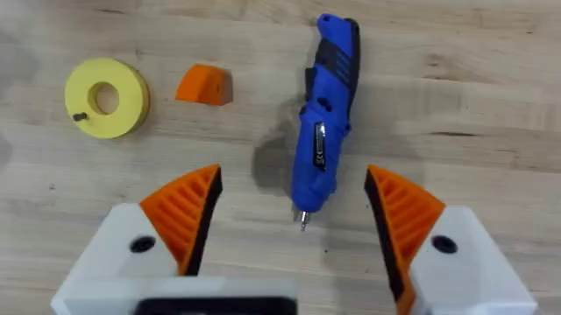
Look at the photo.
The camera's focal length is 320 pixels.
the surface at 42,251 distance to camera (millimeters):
397
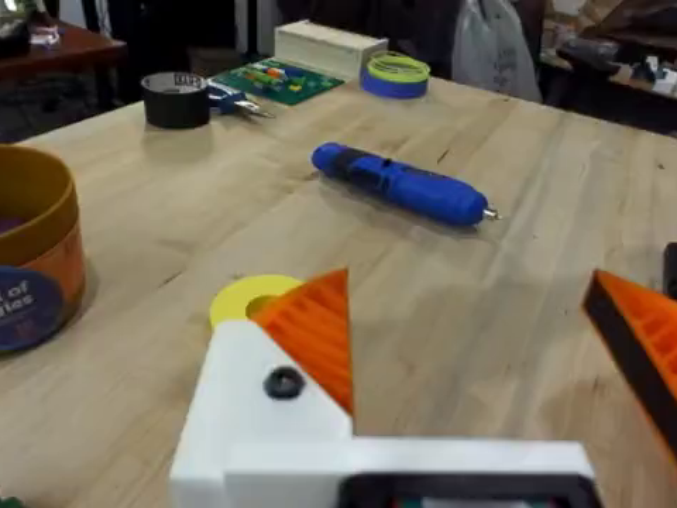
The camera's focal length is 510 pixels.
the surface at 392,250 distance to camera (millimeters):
498
